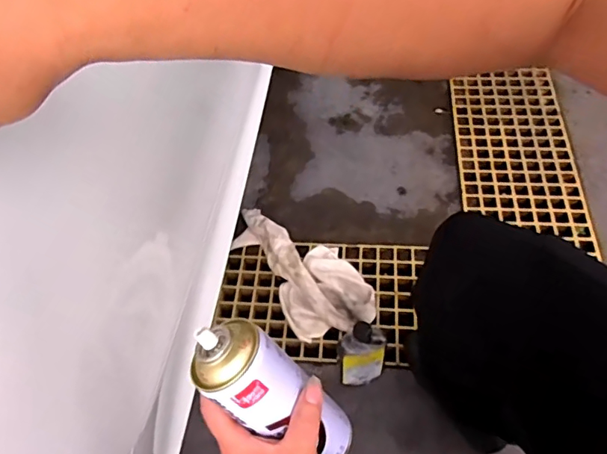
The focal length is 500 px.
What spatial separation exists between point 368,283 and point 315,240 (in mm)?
161

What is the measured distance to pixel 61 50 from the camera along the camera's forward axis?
0.648 feet

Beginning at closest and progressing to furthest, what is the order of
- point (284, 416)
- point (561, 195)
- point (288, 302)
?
1. point (284, 416)
2. point (561, 195)
3. point (288, 302)

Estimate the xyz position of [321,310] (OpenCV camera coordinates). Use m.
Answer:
(0.036, 0.170, 1.029)

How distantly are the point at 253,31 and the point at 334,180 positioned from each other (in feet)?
3.43

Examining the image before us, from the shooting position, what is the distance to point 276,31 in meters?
0.21

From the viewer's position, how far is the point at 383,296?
1083 millimetres

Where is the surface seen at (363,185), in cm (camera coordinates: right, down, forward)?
(14.9, -10.2, 124.6)

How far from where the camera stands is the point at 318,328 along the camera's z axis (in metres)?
1.02

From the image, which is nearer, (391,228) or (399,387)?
(399,387)

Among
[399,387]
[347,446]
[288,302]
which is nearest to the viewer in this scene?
[347,446]

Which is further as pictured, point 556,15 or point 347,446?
point 347,446

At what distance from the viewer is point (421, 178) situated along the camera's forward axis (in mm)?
1262

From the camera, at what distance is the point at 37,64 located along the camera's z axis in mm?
197

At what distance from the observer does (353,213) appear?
47.39 inches

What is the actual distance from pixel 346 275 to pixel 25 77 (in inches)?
35.99

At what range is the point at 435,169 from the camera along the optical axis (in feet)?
4.14

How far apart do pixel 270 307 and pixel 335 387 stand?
22.9cm

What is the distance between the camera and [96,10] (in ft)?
0.63

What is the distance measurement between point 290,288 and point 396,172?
0.42 meters

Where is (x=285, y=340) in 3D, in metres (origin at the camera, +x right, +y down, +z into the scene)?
(-0.036, 0.232, 1.028)

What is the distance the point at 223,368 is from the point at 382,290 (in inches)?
29.85

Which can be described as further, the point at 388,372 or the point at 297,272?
the point at 297,272
